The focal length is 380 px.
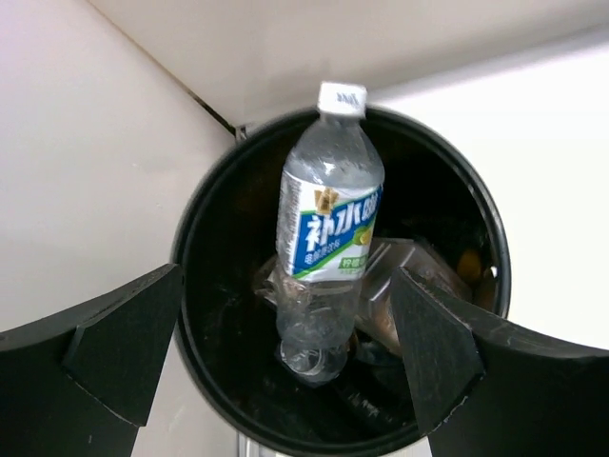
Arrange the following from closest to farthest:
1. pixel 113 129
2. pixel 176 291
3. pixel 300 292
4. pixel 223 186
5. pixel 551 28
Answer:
1. pixel 176 291
2. pixel 300 292
3. pixel 223 186
4. pixel 113 129
5. pixel 551 28

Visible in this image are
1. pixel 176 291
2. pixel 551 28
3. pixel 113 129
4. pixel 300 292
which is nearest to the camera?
pixel 176 291

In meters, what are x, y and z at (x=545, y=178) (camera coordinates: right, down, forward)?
(0.301, -0.065, 0.447)

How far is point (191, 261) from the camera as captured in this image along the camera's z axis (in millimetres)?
302

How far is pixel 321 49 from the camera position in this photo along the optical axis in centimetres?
49.3

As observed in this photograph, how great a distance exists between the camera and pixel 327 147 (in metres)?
0.237

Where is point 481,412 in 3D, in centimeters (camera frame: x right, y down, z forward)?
(3.7, 3.6, 7.4)

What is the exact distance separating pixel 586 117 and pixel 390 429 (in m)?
0.449

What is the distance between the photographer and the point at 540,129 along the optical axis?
0.461 meters

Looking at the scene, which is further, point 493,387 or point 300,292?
point 300,292

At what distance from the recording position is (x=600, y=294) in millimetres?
402

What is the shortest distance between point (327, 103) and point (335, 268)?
0.364 ft

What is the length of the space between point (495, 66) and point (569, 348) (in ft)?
1.790

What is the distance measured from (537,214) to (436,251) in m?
0.209

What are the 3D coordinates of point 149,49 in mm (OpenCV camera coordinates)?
(-189, -235, 475)

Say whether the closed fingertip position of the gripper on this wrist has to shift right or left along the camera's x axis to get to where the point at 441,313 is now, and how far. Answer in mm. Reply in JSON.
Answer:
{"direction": "right", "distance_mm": 42}

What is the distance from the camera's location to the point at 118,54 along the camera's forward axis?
1.451ft

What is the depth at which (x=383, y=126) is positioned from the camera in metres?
0.256

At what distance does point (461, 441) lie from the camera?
0.278ft

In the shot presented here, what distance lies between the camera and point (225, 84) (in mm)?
553

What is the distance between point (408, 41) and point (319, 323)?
399 mm

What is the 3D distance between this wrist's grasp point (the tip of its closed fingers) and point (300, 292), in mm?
131

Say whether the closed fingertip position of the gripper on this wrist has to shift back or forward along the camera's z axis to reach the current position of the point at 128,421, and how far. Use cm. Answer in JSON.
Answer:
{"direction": "back", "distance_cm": 4.4}

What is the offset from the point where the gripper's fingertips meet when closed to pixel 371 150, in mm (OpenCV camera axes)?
(54, -70, 97)

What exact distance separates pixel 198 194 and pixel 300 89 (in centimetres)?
34.1

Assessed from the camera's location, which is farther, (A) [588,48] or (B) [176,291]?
(A) [588,48]

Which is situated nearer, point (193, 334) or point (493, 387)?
point (493, 387)
